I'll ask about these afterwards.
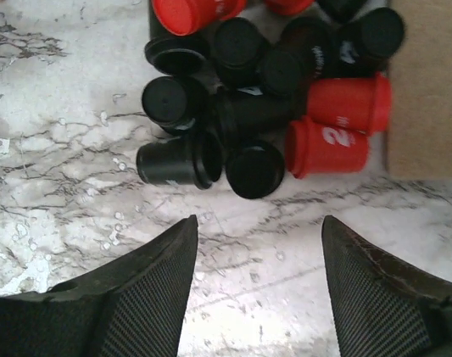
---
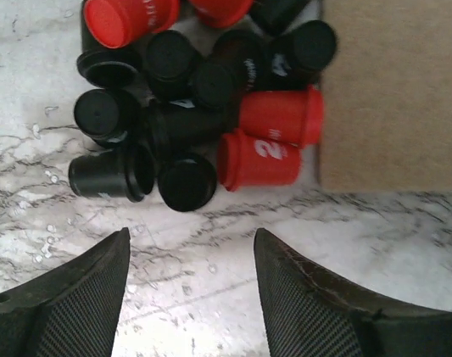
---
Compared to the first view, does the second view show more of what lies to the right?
yes
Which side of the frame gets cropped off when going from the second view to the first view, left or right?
right
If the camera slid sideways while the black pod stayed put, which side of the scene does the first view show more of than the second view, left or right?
left
